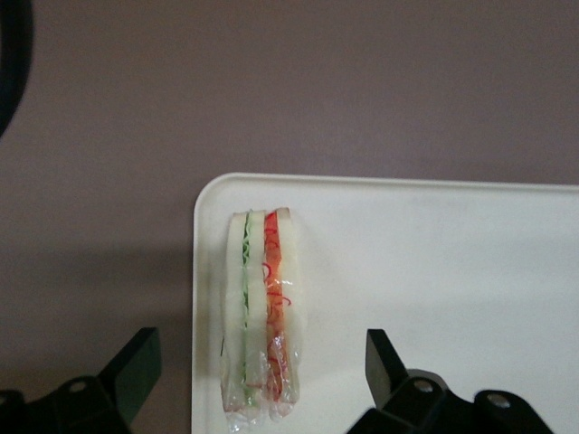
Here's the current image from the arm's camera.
(1) What's the distance between the sandwich located at x=261, y=312 and point x=54, y=379? (in cm) A rough figure will do.
Solution: 19
(2) Tell me how far into the scene point x=177, y=373 sits, measured from the camera. (in cm) A rough figure will do.
Solution: 29
(3) What's the camera depth reading for the sandwich located at x=261, y=312? (in cm) A rough figure will do.
Solution: 23
(4) camera to point x=191, y=99 distance pls
(in cm) A rough figure will do.
Solution: 29
(5) Please report the distance between the lens and point x=260, y=189. (in cm) A rough figure will do.
Solution: 29
